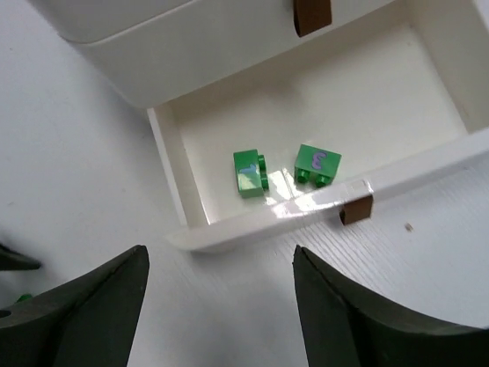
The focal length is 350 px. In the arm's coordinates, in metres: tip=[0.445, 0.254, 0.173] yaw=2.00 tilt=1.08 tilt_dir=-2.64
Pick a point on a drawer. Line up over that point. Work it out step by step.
Drawer: at (405, 91)
Spot straight below the gripper: (252, 269)
Offset right in the image ≈ 0.135 m
Offset up in the image ≈ 0.151 m
Image right, in the arm's axes = (cos(yaw), sin(yaw)) = (cos(2.00), sin(2.00)) = (-0.416, 0.909)
Image up, in the arm's axes = (-sin(yaw), cos(yaw)) = (-0.909, -0.416)
Move = offset right · image right + offset up · image up = 0.135 · (-0.416, 0.909) + 0.151 · (-0.909, -0.416) = (-0.193, 0.060) m
Target = tip + move = (0.445, 0.254) + (-0.193, 0.060) = (0.252, 0.314) m
Distance to move = √((-0.193)² + 0.060²) = 0.202 m
Lined up to begin with (within 0.02 m)? 0.202 ≥ 0.02, so no
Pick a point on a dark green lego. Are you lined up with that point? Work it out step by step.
Dark green lego: at (317, 163)
Spot straight below the gripper: (252, 269)
Offset right in the image ≈ 0.055 m
Offset up in the image ≈ 0.079 m
Image right, in the arm's axes = (cos(yaw), sin(yaw)) = (cos(2.00), sin(2.00)) = (-0.416, 0.909)
Image up, in the arm's axes = (-sin(yaw), cos(yaw)) = (-0.909, -0.416)
Move = offset right · image right + offset up · image up = 0.055 · (-0.416, 0.909) + 0.079 · (-0.909, -0.416) = (-0.095, 0.017) m
Target = tip + move = (0.445, 0.254) + (-0.095, 0.017) = (0.350, 0.271) m
Distance to move = √((-0.095)² + 0.017²) = 0.097 m
Lined up (within 0.02 m)? 0.097 ≥ 0.02, so no
